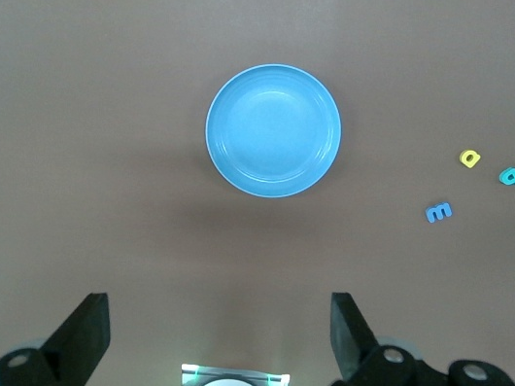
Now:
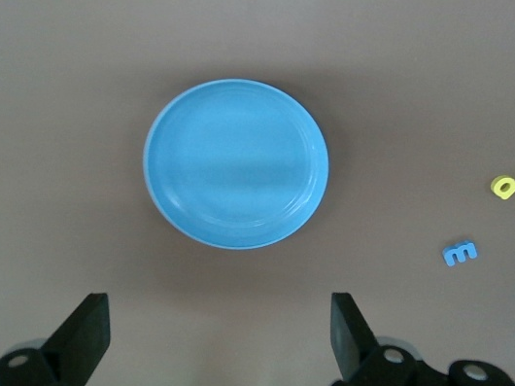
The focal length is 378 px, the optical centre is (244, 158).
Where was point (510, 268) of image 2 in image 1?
[477, 227]
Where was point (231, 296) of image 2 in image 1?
[258, 243]
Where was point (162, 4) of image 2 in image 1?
[228, 11]
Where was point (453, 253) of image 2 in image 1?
[433, 211]
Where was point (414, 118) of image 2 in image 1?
[402, 101]
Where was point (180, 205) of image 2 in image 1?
[226, 160]
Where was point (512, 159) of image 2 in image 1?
[474, 137]
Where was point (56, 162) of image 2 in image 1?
[134, 124]
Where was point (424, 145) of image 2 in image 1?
[409, 122]
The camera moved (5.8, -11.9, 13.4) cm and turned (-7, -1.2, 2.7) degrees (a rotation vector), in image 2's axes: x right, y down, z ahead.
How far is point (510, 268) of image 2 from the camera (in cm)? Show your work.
Match in image 1: (477, 227)
Lens distortion: small
Corrected for the turn = (477, 227) rotated by (7, 1.2, -2.7) degrees = (487, 170)
Parallax in y = 170 - 268 = -98 px
Pixels from centre = 170 - 158 = 12 px
Depth = (focal length · move down - pixels from centre · move ahead) / parallax = (378 · (-11.9) - 12 · 13.4) / (-98) = (-4498.2 - 160.8) / (-98) = -4659 / (-98) = 47.5 cm
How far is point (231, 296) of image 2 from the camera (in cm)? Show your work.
Match in image 1: (258, 243)
Lens distortion: small
Corrected for the turn = (258, 243) rotated by (7, 1.2, -2.7) degrees = (268, 195)
Parallax in y = 195 - 296 = -101 px
Pixels from centre = 195 - 158 = 37 px
Depth = (focal length · move down - pixels from centre · move ahead) / parallax = (378 · (-11.9) - 37 · 13.4) / (-101) = (-4498.2 - 495.8) / (-101) = -4994 / (-101) = 49.4 cm
